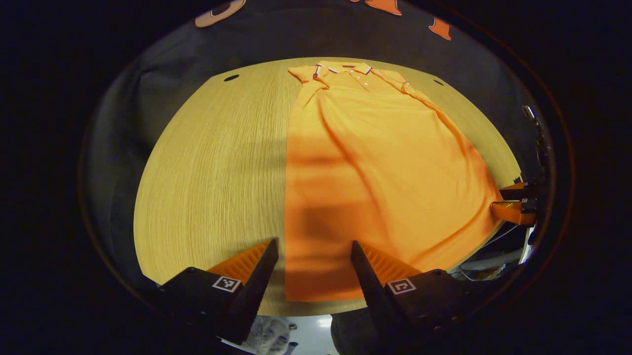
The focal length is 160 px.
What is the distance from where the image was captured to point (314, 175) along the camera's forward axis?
172 mm

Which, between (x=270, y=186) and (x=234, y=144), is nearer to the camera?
(x=270, y=186)

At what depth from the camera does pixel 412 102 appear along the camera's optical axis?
9.90 inches

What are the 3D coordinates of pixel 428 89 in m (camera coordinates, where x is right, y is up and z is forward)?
(0.349, 0.318, 0.313)

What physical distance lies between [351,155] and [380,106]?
0.483ft

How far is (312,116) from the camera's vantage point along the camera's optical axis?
0.716ft

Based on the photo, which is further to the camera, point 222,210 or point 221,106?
point 221,106

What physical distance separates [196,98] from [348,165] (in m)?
0.468

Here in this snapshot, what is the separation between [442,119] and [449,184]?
0.176 meters

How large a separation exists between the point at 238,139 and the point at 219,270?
19.3 centimetres

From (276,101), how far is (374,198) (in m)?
0.243

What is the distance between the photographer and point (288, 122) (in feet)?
0.711

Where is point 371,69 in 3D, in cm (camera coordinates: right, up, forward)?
(16.4, 37.5, 33.8)

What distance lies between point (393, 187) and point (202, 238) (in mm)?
229

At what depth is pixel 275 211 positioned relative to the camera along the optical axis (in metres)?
0.154

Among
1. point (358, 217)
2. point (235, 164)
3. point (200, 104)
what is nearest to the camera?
point (358, 217)

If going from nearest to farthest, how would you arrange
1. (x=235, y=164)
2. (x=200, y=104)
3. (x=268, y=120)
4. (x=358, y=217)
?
(x=358, y=217)
(x=235, y=164)
(x=268, y=120)
(x=200, y=104)

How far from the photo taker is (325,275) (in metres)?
0.122

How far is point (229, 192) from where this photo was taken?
6.44 inches

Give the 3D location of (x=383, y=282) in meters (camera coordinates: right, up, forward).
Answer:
(0.043, -0.073, 0.073)

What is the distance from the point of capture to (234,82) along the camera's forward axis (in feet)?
1.054

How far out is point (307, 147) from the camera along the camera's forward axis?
19.0cm

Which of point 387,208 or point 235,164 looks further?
point 235,164
